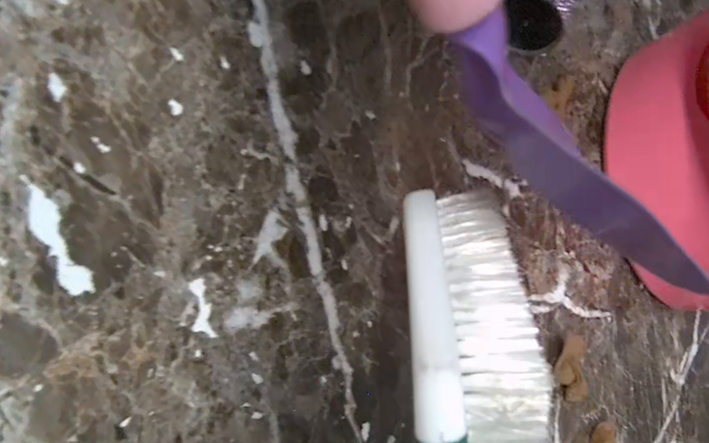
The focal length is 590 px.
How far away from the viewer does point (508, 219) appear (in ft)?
0.924

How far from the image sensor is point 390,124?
25.1 centimetres

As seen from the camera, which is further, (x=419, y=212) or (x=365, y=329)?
(x=365, y=329)

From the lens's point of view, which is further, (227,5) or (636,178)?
(636,178)

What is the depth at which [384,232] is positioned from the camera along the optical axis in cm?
24.0

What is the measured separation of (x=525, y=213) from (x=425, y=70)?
0.269 feet

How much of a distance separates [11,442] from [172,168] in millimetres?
87

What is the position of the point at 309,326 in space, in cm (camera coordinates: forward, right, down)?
(21.4, -1.6, 3.7)

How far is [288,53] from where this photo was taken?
229mm

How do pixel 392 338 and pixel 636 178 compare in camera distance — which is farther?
pixel 636 178

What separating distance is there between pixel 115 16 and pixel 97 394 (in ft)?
0.355

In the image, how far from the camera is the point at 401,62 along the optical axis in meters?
0.260

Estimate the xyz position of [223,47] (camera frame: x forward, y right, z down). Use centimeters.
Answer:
(21.5, -4.4, -5.4)

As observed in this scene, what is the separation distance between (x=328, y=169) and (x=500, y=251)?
0.336 ft

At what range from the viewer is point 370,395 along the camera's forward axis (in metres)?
0.223

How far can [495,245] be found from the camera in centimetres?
14.3

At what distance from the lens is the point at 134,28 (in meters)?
0.199
